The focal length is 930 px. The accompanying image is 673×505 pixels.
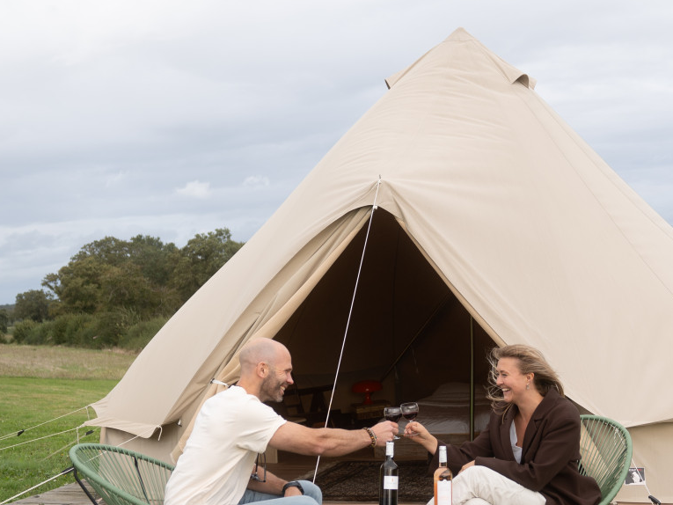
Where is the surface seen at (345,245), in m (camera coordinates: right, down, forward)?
(0.06, -0.04, 5.65)

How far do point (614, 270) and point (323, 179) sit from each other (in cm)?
206

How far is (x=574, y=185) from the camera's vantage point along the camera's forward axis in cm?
628

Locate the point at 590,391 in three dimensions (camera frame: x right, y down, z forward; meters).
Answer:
(1.44, 0.79, 5.17)

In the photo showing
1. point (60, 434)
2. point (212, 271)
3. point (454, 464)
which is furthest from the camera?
point (212, 271)

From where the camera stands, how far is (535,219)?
5.92 m

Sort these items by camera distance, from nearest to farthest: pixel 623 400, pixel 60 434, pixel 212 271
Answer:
pixel 623 400, pixel 60 434, pixel 212 271

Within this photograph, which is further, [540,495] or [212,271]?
[212,271]

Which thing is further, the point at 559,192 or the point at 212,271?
the point at 212,271

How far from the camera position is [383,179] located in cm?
571

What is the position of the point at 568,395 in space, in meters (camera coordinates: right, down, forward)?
(1.32, 0.81, 5.18)

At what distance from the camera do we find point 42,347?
124 ft

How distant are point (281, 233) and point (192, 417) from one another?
1384mm

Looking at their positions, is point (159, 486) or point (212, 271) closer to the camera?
point (159, 486)

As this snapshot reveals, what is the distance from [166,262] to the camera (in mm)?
55860

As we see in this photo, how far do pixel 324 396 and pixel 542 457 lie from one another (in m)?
5.19

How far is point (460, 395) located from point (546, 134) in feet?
9.29

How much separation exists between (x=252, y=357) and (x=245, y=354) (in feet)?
0.12

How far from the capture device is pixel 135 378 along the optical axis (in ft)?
22.5

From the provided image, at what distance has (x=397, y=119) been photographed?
6.75m

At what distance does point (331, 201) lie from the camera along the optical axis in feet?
19.2

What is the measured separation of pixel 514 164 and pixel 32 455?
598 centimetres

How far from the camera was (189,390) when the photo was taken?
232 inches
